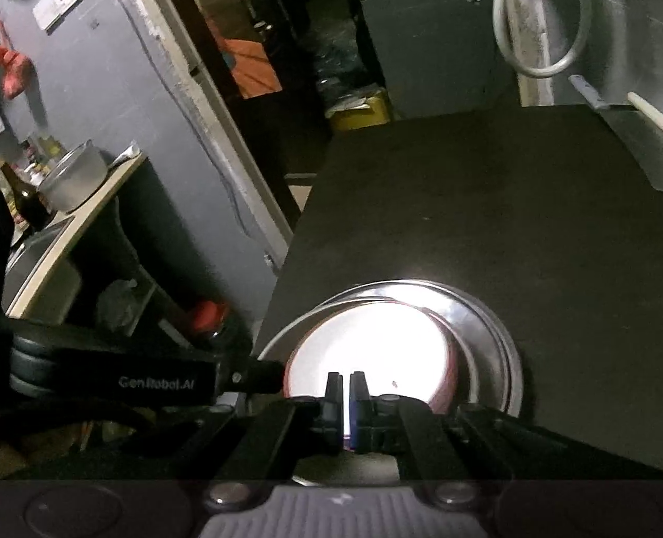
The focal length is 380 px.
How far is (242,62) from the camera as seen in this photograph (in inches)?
60.01

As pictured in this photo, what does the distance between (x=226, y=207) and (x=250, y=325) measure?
0.544 meters

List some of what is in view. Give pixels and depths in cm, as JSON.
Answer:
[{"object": "wide shiny steel plate", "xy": [489, 327], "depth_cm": 23.3}, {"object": "matte black desk", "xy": [520, 218], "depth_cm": 32.9}]

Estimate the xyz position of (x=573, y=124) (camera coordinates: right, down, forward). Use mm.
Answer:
(309, -190, 404)

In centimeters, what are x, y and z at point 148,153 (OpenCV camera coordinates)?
(-50.0, -32.0, 94.6)

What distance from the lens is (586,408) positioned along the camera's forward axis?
7.75 inches

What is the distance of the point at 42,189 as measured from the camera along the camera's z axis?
823 mm

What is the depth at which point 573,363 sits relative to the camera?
221 millimetres

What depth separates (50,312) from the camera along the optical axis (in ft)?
2.513

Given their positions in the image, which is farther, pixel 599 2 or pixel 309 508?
pixel 599 2

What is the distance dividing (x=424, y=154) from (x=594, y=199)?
8.42 inches

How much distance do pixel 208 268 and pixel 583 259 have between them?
1.178m

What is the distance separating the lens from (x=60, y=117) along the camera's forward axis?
2.876ft

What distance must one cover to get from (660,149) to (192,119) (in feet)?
3.051

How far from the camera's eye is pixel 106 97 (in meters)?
0.821

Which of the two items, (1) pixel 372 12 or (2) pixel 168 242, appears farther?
(2) pixel 168 242

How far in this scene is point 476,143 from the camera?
0.436 meters

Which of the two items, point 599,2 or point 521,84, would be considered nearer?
point 599,2
